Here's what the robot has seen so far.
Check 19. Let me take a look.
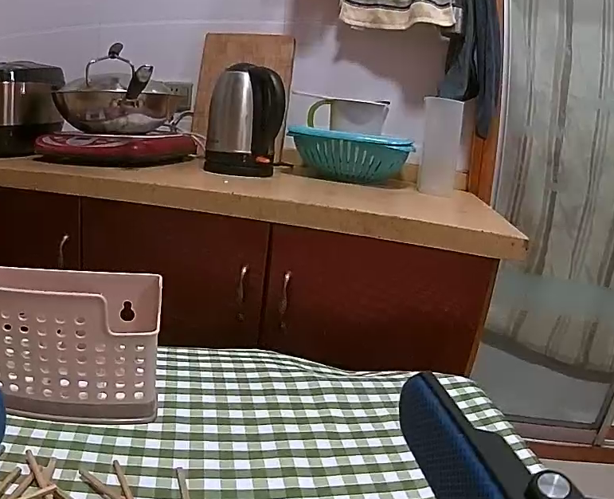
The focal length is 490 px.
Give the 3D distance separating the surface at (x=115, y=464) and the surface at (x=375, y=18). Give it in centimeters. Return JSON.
{"result_cm": 111.7}
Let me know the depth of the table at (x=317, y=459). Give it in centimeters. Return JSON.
{"result_cm": 45.0}
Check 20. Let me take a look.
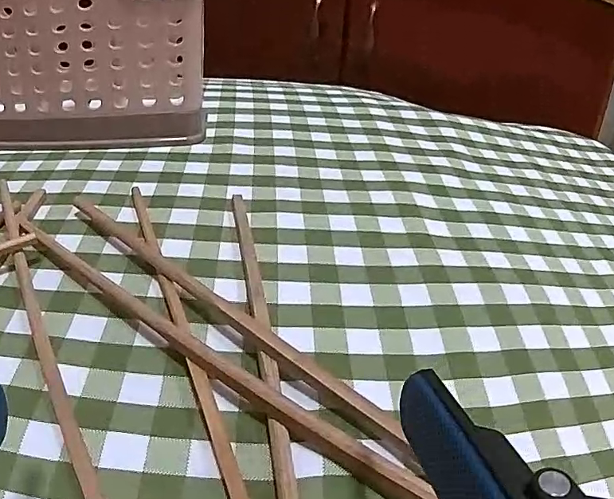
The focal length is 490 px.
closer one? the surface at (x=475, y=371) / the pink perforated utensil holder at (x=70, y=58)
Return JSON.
{"result": "surface at (x=475, y=371)"}
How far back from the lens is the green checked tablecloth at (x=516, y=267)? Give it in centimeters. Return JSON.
{"result_cm": 25.5}
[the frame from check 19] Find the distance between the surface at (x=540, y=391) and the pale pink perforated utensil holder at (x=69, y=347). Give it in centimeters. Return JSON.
{"result_cm": 166.1}
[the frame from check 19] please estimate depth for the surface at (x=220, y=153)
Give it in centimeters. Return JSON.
{"result_cm": 96.9}
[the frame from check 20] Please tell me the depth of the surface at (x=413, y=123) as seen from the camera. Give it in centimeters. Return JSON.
{"result_cm": 40.4}
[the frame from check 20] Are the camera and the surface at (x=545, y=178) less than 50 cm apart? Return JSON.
{"result": true}
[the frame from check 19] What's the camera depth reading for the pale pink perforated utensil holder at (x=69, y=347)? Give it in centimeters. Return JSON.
{"result_cm": 41.2}
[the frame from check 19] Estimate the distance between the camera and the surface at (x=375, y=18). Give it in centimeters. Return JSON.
{"result_cm": 112.0}
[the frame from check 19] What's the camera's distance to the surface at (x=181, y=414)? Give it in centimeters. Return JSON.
{"result_cm": 48.8}
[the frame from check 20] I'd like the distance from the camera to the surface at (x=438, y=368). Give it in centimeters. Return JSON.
{"result_cm": 19.2}
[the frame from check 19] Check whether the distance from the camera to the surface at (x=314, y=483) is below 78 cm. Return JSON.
{"result": true}
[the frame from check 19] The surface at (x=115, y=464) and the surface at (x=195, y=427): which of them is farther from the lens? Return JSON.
{"result": "surface at (x=195, y=427)"}
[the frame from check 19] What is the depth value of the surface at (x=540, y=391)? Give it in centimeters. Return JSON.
{"result_cm": 159.3}
